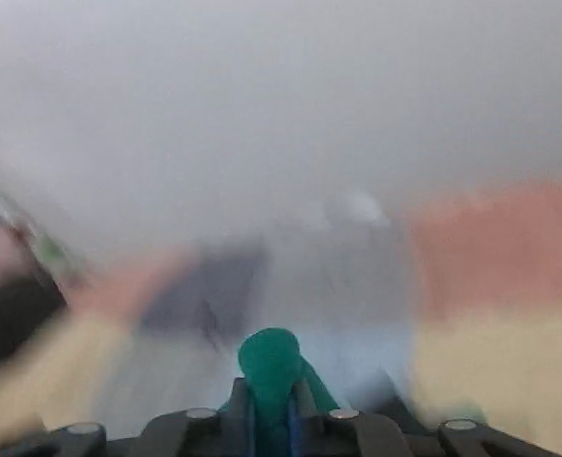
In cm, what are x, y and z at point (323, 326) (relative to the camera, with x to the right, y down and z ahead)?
(3.5, 7.9, 42.6)

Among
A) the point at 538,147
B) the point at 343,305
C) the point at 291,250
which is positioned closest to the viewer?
the point at 343,305

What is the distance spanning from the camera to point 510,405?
280 millimetres

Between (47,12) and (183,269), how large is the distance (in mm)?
1281

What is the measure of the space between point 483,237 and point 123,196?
1.45 meters

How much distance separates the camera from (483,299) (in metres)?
0.37

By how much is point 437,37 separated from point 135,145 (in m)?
0.96

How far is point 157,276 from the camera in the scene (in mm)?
613

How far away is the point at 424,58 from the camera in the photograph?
1.39m

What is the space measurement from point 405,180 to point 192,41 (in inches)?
29.02

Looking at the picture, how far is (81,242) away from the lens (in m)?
1.78

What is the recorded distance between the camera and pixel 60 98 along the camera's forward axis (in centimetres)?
157.6

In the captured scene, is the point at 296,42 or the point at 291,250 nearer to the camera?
the point at 291,250

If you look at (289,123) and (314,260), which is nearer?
(314,260)

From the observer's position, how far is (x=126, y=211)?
171.2 cm

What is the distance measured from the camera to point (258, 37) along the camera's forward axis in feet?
4.70

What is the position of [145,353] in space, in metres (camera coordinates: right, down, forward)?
(-0.130, 0.119, 0.489)

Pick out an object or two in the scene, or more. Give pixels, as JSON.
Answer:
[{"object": "green garment", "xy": [268, 371]}]
